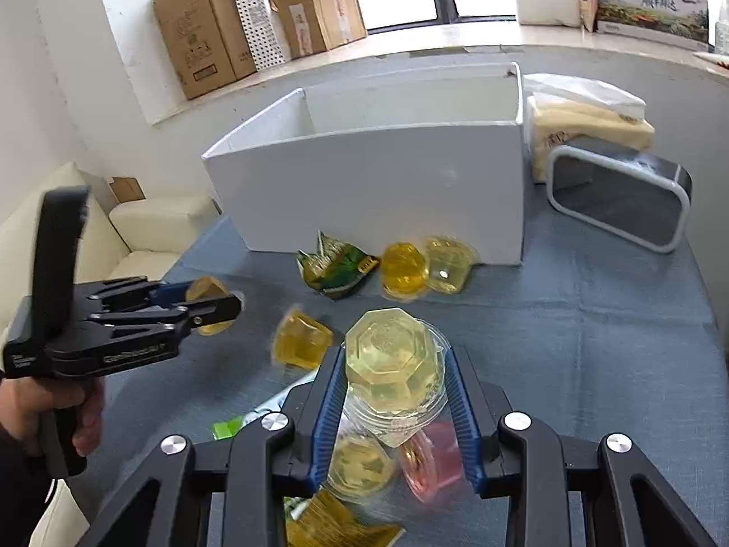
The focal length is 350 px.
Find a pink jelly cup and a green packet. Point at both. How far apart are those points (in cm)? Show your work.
Pink jelly cup: at (428, 458), depth ≈ 14.2 cm
Green packet: at (338, 267), depth ≈ 26.7 cm
Difference across the image ≈ 10.6 cm
Depth difference = 26.7 − 14.2 = 12.5 cm
Total distance = √(difference across the image² + depth difference²) = √(10.6² + 12.5²) = 16.4 cm
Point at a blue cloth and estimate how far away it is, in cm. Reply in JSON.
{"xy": [596, 336], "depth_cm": 20.0}
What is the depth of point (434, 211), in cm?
25.0
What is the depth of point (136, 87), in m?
0.650
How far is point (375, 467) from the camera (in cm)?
15.5
